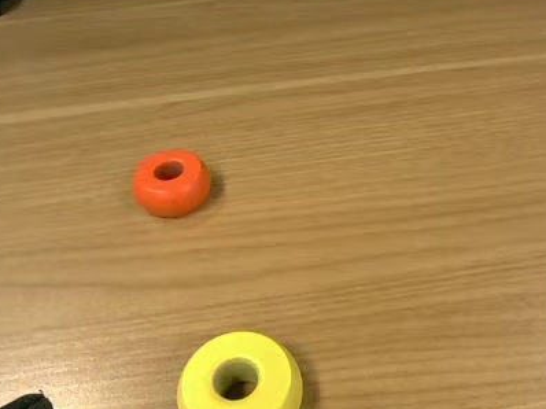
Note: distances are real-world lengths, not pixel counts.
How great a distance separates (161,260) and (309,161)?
4.37 inches

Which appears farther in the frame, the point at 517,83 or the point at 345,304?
the point at 517,83

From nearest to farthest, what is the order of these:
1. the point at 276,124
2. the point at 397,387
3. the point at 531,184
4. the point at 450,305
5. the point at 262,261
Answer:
1. the point at 397,387
2. the point at 450,305
3. the point at 262,261
4. the point at 531,184
5. the point at 276,124

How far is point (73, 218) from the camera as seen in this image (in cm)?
31.5

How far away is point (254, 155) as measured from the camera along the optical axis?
34.4 cm

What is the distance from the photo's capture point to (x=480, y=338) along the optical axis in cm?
22.9

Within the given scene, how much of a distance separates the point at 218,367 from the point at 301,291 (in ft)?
0.213

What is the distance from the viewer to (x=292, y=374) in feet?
0.671

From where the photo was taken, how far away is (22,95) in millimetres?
425

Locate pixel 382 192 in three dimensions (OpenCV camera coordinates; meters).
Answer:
(0.064, -0.007, 0.307)

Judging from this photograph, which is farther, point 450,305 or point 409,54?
point 409,54

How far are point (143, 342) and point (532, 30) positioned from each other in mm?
399

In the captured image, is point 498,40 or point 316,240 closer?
point 316,240

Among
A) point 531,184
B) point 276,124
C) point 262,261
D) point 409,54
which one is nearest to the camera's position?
point 262,261

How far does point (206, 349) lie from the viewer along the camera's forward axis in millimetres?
217

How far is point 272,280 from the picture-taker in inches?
10.47

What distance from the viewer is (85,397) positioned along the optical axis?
22.9 centimetres

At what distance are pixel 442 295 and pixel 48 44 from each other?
1.344 feet

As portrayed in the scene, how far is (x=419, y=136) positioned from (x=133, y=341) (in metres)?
0.215

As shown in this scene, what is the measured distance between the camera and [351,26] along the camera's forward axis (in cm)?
46.8

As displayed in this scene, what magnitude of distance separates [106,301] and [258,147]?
139mm

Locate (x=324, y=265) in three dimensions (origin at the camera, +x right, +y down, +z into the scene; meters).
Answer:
(0.027, 0.031, 0.270)

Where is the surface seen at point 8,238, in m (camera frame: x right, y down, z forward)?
(-0.148, 0.019, 0.308)
